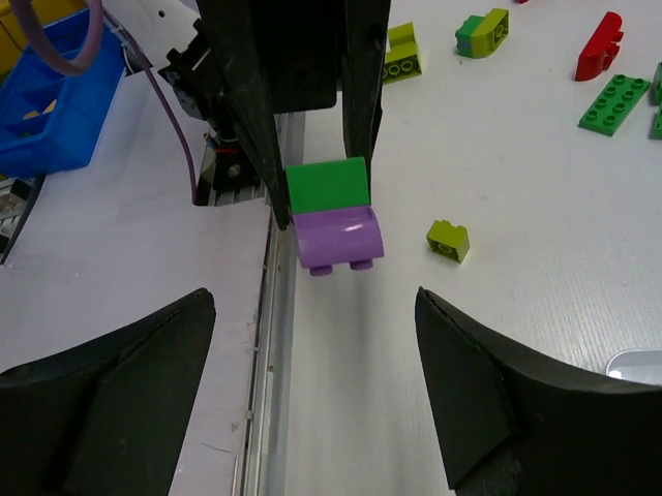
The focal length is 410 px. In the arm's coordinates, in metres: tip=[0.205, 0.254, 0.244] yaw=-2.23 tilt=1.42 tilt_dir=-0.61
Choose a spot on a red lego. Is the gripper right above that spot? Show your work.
Red lego: at (598, 54)
Going straight down, the gripper lands at: (416, 404)
Offset right in the picture ≈ 0.214 m
Offset up in the picture ≈ 0.305 m
Picture right, in the arm's axes = (cos(yaw), sin(yaw)) = (cos(-2.23), sin(-2.23)) = (-0.612, -0.790)
Picture up, in the arm's axes = (-sin(yaw), cos(yaw)) = (0.790, -0.612)
Move = offset right × picture right + offset up × picture up = 0.214 × (-0.612, -0.790) + 0.305 × (0.790, -0.612) = (0.110, -0.356) m
Target = tip + move = (0.205, 0.254) + (0.110, -0.356) = (0.315, -0.102) m
Distance to move = √(0.110² + (-0.356)²) = 0.373 m
Lined up (within 0.02 m)? 0.373 ≥ 0.02, so no
